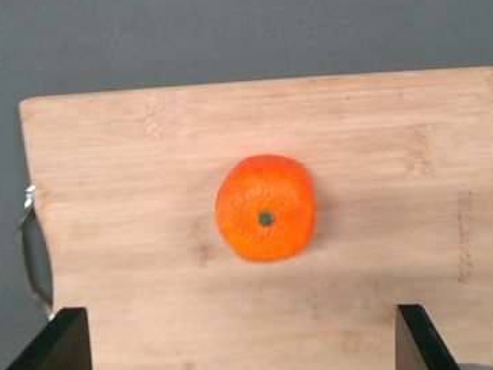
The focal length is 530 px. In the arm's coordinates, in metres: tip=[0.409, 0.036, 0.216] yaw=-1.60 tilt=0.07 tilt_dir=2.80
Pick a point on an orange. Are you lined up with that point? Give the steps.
Orange: at (266, 197)
Going straight down, the gripper lands at: (265, 207)
Error right in the image ≈ 0.001 m
Error up in the image ≈ 0.006 m
Image right, in the arm's axes = (cos(yaw), sin(yaw)) = (cos(-1.60), sin(-1.60)) = (-0.029, -1.000)
Image up, in the arm's axes = (-sin(yaw), cos(yaw)) = (1.000, -0.029)
Move = error right × image right + error up × image up = 0.001 × (-0.029, -1.000) + 0.006 × (1.000, -0.029) = (0.006, -0.001) m
Goal = tip + move = (0.409, 0.036) + (0.006, -0.001) = (0.415, 0.035) m
Length of the move = √(0.006² + (-0.001)²) = 0.006 m
Lined up (within 0.02 m)? 0.006 < 0.02, so yes
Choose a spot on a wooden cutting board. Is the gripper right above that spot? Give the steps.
Wooden cutting board: at (194, 324)
Going straight down, the gripper lands at: (265, 207)
Error right in the image ≈ -0.057 m
Error up in the image ≈ -0.106 m
Image right, in the arm's axes = (cos(yaw), sin(yaw)) = (cos(-1.60), sin(-1.60)) = (-0.029, -1.000)
Image up, in the arm's axes = (-sin(yaw), cos(yaw)) = (1.000, -0.029)
Move = error right × image right + error up × image up = -0.057 × (-0.029, -1.000) + (-0.106) × (1.000, -0.029) = (-0.104, 0.060) m
Goal = tip + move = (0.409, 0.036) + (-0.104, 0.060) = (0.305, 0.096) m
Length of the move = √((-0.104)² + 0.060²) = 0.120 m
Lined up (within 0.02 m)? 0.120 ≥ 0.02, so no
